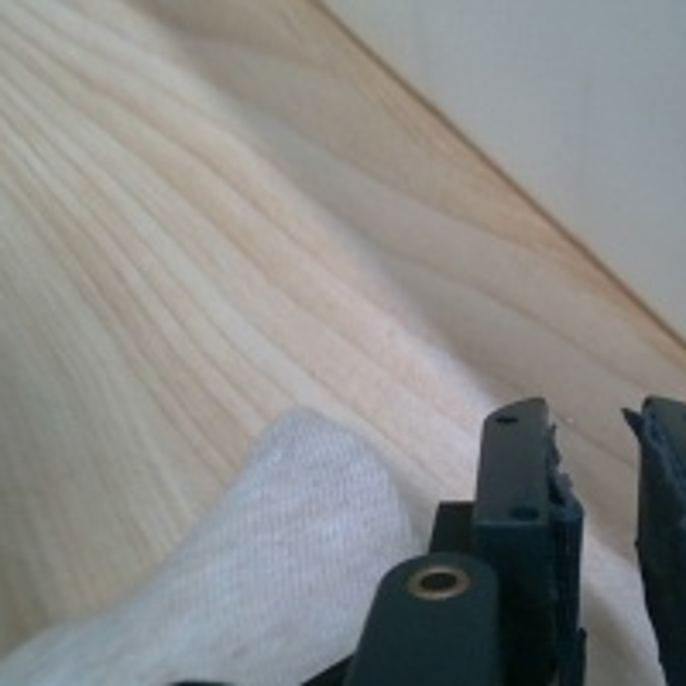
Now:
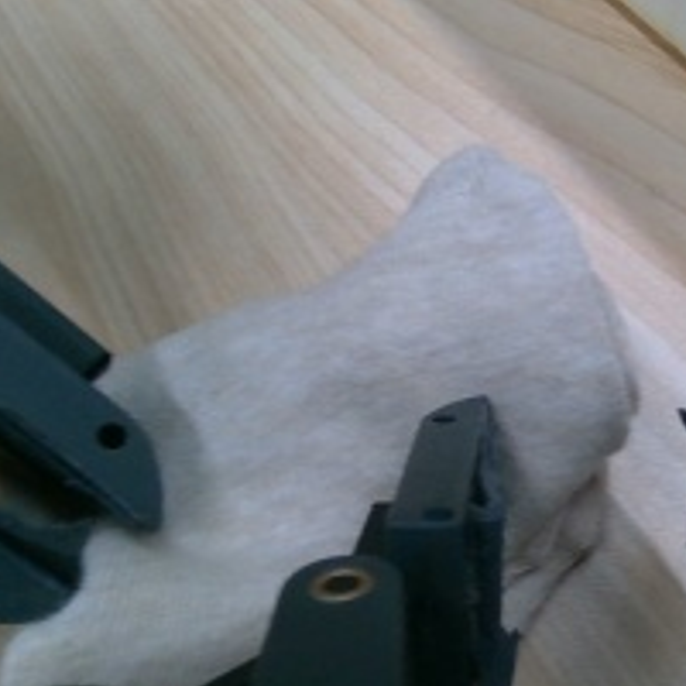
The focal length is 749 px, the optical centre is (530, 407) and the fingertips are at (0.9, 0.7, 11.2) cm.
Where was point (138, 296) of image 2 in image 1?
out of view
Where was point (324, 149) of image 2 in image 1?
[206, 388]
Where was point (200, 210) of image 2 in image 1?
[64, 472]
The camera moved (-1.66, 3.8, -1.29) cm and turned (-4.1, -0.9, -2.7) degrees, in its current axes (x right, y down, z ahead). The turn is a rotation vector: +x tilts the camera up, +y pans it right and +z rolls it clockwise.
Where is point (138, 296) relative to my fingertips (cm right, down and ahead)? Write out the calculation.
In image 1: out of view, so can't triangulate
Depth ~ 14.0 cm
Right of the camera = (x - centre x) * depth / focal length = (138 - 530) * 14.0 / 749 = -7.3 cm
Down from the camera = (y - centre y) * depth / focal length = (296 - 407) * 14.0 / 749 = -2.1 cm
Offset = (right, down, depth) - fingertips = (-7.3, -2.1, 14.0) - (0.9, 0.7, 11.2) = (-8.2, -2.8, 2.8) cm
Between the fingers? no
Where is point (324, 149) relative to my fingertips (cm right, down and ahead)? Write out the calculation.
In image 1: (206, 388)
Lens distortion: small
With the camera's turn undone = (206, 388) rotated by (4.1, 0.9, 2.7) degrees = (221, 320)
Parallax in y = 320 - 149 = 171 px
Pixels from centre = 320 - 407 = -87 px
Depth = (focal length * move down - pixels from centre * move ahead) / parallax = (749 * 3.8 - (-87) * (-1.29)) / 171 = (2846.2 - 112.23) / 171 = 2733.97 / 171 = 16.0 cm
Right of the camera = (x - centre x) * depth / focal length = (324 - 530) * 16.0 / 749 = -4.4 cm
Down from the camera = (y - centre y) * depth / focal length = (149 - 407) * 16.0 / 749 = -5.5 cm
Offset = (right, down, depth) - fingertips = (-4.4, -5.5, 16.0) - (0.9, 0.7, 11.2) = (-5.3, -6.2, 4.8) cm
Between the fingers? no
